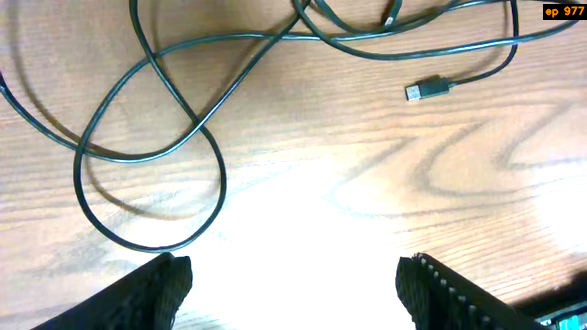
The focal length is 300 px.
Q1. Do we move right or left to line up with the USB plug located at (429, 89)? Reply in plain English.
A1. My answer: right.

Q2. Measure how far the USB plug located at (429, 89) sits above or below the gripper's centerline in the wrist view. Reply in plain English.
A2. 1.4 cm up in the wrist view.

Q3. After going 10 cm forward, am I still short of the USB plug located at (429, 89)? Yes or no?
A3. Yes

